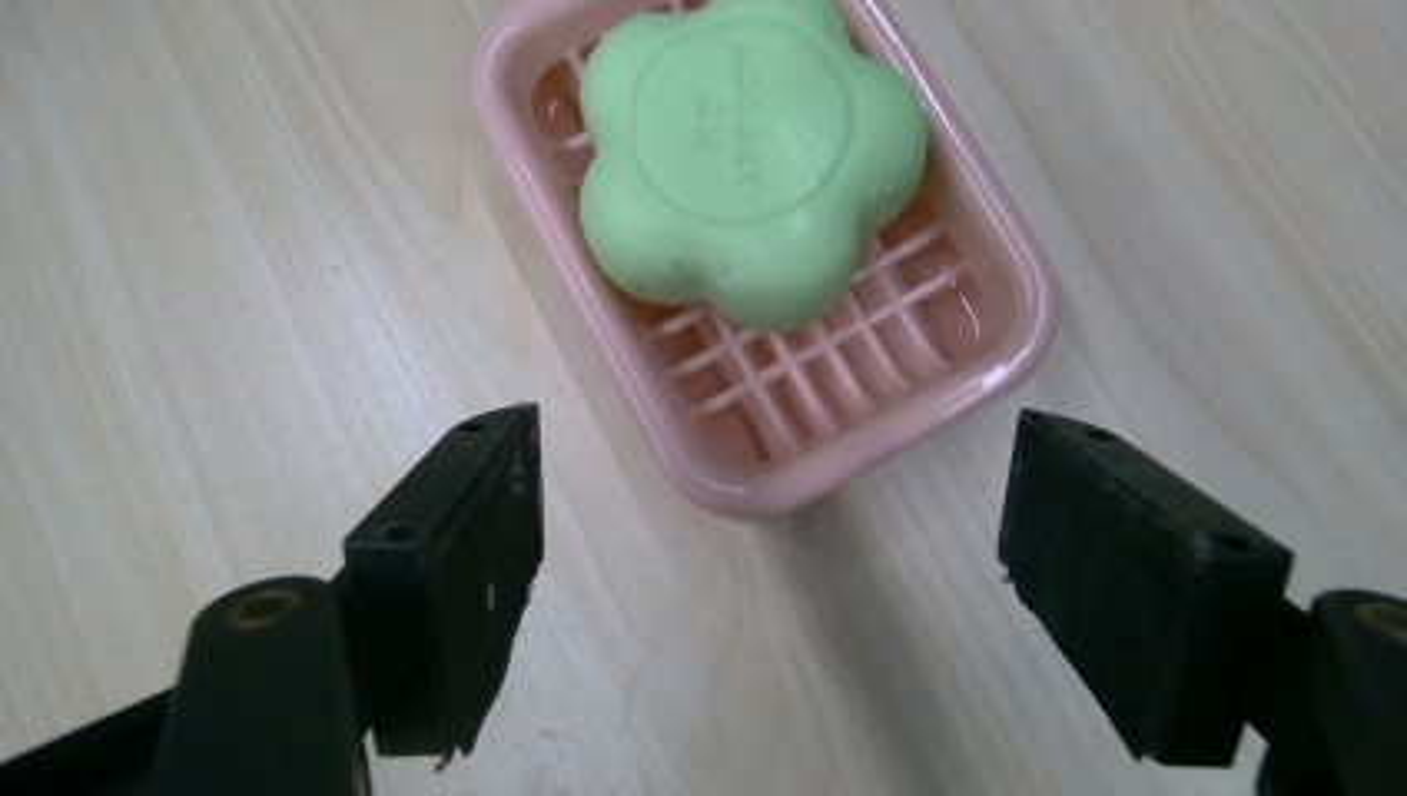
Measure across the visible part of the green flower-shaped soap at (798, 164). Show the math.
Physical span: about 5.8 cm
Endpoints: (595, 164), (920, 164)
Span in the image = 920 - 595 = 325 px
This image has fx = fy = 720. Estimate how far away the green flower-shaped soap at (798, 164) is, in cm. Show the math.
Distance from the camera = focal length * physical span / span in the image = 720 * 5.8 / 325 = 12.8 cm
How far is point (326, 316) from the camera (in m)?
0.183
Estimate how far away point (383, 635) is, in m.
0.066
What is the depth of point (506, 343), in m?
0.178
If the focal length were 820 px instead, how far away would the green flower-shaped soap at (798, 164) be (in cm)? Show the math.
Distance from the camera = focal length * physical span / span in the image = 820 * 5.8 / 325 = 14.6 cm
